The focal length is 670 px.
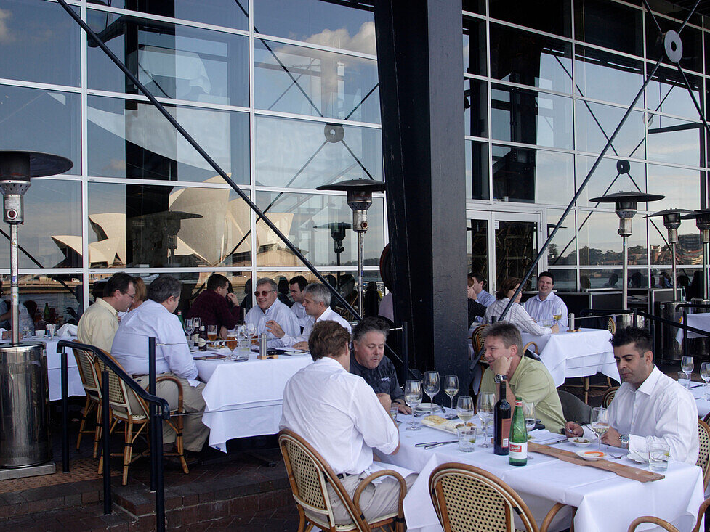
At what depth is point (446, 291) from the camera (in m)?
5.38

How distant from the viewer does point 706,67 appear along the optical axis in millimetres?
16778

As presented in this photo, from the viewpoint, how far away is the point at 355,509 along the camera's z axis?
318 centimetres

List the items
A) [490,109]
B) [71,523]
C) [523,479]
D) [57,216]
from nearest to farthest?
1. [523,479]
2. [71,523]
3. [57,216]
4. [490,109]

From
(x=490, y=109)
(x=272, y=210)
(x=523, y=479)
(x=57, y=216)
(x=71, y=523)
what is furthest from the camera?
(x=490, y=109)

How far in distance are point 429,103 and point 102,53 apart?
5.55 metres

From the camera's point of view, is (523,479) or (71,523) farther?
(71,523)

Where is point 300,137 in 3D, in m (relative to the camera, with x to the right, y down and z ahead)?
(-0.85, -2.00, 10.35)

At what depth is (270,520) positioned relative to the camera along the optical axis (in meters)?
4.59

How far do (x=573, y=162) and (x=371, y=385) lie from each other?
422 inches

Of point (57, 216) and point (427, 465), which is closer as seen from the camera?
point (427, 465)

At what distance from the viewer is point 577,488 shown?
265 cm

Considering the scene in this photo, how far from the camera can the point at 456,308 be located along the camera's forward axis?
5441 millimetres

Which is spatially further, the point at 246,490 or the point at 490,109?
the point at 490,109

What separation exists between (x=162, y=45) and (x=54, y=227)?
2984 mm

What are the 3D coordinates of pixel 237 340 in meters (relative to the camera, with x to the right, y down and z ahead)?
(-1.04, 0.67, 5.93)

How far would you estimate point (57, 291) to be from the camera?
8410mm

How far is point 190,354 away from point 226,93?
17.9ft

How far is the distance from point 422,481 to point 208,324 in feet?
16.8

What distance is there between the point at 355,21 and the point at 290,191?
3.28 m

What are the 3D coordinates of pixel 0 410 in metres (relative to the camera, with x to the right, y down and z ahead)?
(-2.67, 1.09, 4.99)

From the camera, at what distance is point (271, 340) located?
6879mm

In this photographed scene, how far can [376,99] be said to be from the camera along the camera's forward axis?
1115 cm
